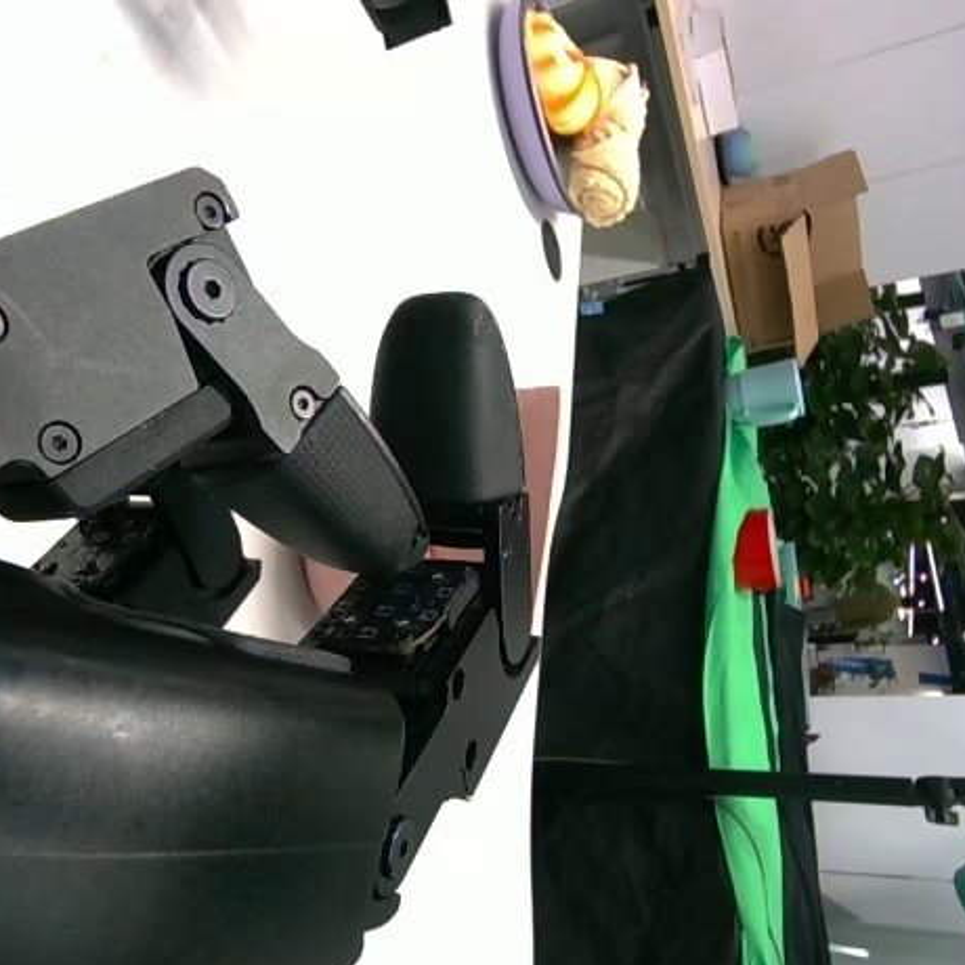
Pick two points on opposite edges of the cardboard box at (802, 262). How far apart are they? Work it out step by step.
Real span: about 36.7 cm
Opposite edges: (789, 173), (815, 345)
Span in the image = sqrt((815 - 789)^2 + (345 - 173)^2) = 174 px
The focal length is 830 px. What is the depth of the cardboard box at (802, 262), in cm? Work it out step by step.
Distance = focal length * real span / span in the image = 830 * 36.7 / 174 = 175.1 cm
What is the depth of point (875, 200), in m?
1.91
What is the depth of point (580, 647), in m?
0.91
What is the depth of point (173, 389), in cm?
8.5
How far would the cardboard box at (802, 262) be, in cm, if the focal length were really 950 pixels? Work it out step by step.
Distance = focal length * real span / span in the image = 950 * 36.7 / 174 = 200.4 cm
